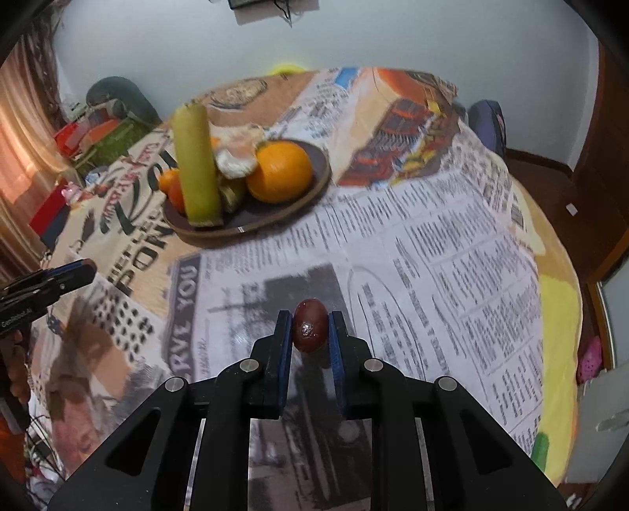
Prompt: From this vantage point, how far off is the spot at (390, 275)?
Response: 16.9 cm.

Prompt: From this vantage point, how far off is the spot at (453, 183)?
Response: 20.8 cm.

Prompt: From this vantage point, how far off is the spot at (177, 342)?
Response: 15.7 cm.

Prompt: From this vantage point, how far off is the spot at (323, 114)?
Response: 33.6 cm.

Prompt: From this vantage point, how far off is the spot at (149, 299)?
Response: 18.8 cm.

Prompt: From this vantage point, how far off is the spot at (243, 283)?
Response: 18.3 cm.

